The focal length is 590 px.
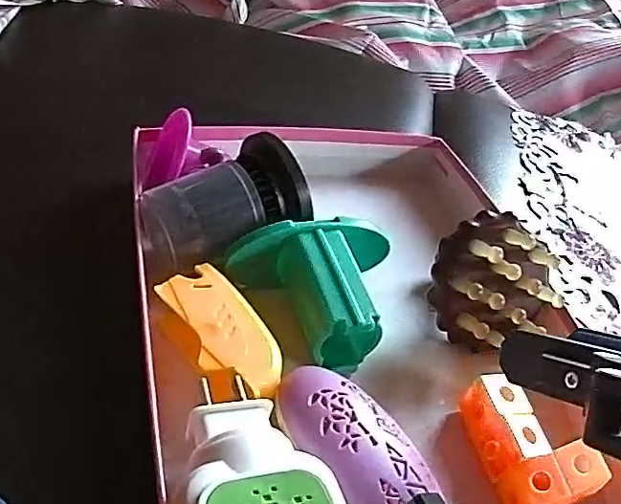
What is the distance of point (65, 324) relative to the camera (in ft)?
0.783

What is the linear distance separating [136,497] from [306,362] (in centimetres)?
8.8

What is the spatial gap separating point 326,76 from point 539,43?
1.317 feet

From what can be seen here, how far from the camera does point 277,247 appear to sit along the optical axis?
0.251 metres

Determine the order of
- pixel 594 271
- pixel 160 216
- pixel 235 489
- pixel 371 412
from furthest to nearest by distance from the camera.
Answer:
pixel 594 271, pixel 160 216, pixel 371 412, pixel 235 489

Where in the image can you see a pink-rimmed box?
[155,394]

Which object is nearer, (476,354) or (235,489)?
(235,489)

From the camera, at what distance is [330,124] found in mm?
430

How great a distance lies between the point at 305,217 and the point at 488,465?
5.05 inches

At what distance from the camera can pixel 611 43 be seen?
68.5 centimetres

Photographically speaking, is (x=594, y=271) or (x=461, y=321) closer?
(x=461, y=321)

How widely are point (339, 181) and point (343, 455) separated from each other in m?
0.204

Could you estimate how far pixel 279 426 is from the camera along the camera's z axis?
0.192m

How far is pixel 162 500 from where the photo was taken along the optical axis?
153 millimetres

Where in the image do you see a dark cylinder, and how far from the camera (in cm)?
[217,203], 24.8 cm

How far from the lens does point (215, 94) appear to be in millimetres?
433

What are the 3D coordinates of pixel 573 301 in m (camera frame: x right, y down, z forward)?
(0.157, 0.024, 0.324)

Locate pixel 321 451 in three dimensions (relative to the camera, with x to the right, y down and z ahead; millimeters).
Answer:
(4, 63, 179)

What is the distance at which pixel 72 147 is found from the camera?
1.134 ft
